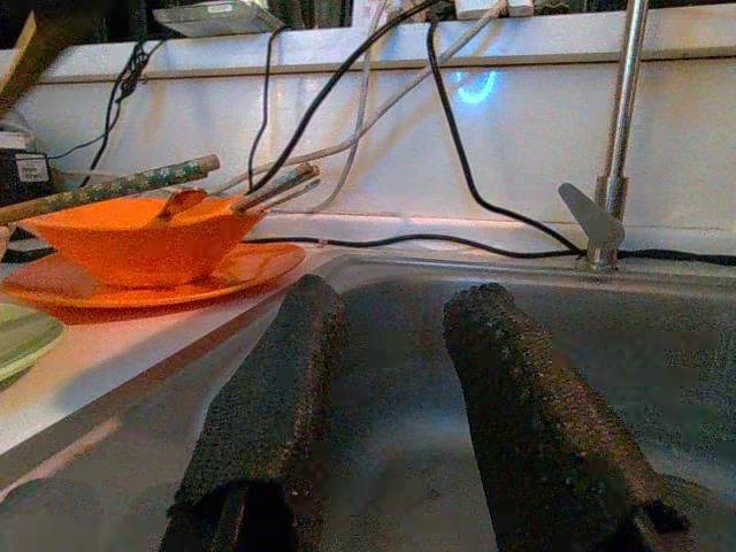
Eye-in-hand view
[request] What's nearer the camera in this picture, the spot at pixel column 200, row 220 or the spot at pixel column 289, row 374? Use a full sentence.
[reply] Comparing how far the spot at pixel column 200, row 220 and the spot at pixel column 289, row 374 are from the camera, the nearer is the spot at pixel column 289, row 374.
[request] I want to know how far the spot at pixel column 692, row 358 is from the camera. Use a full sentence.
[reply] The image puts the spot at pixel column 692, row 358 at a depth of 39.0 cm.
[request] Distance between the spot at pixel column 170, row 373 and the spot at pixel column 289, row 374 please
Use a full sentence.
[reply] The estimated distance from the spot at pixel column 289, row 374 to the spot at pixel column 170, row 373 is 18.2 cm.
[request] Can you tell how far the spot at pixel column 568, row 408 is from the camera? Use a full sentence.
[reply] The z-distance from the camera to the spot at pixel column 568, row 408 is 6.4 cm.
